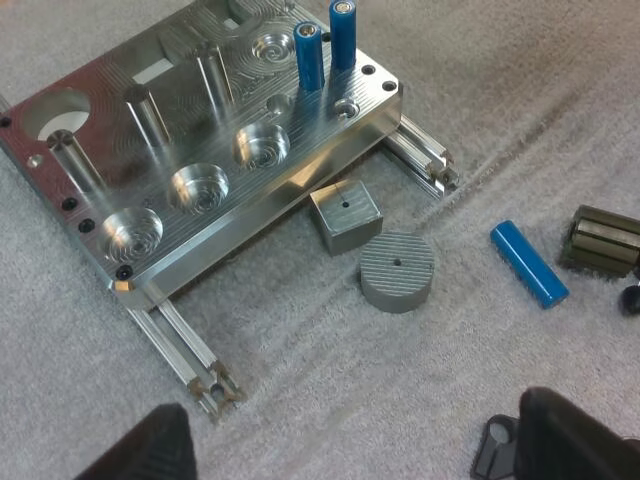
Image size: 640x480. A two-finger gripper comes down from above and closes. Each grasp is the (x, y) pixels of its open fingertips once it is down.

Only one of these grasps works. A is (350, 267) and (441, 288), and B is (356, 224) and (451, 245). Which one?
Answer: A

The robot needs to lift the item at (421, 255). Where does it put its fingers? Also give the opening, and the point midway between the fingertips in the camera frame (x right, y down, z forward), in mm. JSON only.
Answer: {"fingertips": [[344, 273], [447, 283]], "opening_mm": 70, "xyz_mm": [43, 18, 418]}

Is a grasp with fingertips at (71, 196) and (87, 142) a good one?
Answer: Yes

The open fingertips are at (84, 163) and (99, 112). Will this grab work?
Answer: No

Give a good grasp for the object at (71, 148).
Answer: [[51, 184], [106, 153]]

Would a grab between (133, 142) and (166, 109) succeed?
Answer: Yes

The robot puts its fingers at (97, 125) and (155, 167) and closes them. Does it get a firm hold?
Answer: No

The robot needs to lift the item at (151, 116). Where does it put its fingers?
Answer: [[123, 136], [177, 114]]

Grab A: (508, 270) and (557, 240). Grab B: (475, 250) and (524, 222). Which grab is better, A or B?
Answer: B

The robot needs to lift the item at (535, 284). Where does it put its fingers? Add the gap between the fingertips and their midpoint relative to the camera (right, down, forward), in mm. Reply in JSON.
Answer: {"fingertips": [[488, 221], [566, 316]], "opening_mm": 85, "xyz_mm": [133, 11, 421]}

